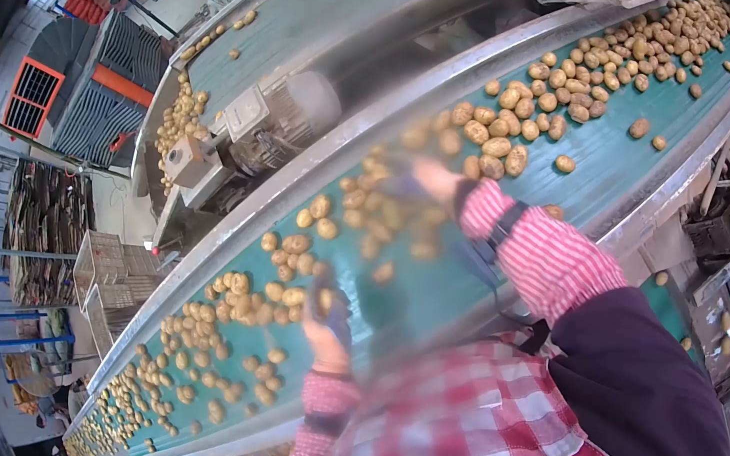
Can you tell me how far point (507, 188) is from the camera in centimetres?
54.8

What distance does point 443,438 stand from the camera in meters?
0.191

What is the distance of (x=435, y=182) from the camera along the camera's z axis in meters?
0.417

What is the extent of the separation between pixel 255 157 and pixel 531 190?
1.805 feet

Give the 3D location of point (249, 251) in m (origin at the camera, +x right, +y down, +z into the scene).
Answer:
(-0.265, 0.052, 0.666)

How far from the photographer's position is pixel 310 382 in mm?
396

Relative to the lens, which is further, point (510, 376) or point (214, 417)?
point (214, 417)

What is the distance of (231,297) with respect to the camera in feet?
2.105

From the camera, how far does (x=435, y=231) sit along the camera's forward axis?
1.750ft

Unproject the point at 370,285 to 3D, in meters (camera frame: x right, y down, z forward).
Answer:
(0.009, 0.111, 0.587)

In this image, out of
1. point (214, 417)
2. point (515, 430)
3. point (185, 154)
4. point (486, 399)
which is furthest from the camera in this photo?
point (214, 417)

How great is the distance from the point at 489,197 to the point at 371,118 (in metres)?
0.311

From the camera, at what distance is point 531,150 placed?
531 mm

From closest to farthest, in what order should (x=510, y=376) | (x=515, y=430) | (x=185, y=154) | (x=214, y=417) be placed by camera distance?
(x=515, y=430) → (x=510, y=376) → (x=185, y=154) → (x=214, y=417)

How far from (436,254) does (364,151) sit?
0.243 m

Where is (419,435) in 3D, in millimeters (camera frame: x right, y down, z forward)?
(37, 168, 206)

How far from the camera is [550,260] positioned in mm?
289

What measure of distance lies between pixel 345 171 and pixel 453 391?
18.72 inches

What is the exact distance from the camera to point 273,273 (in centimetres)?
63.3

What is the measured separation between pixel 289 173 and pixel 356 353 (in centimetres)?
38.9

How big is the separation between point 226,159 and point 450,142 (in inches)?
18.31

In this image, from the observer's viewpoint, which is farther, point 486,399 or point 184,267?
point 184,267
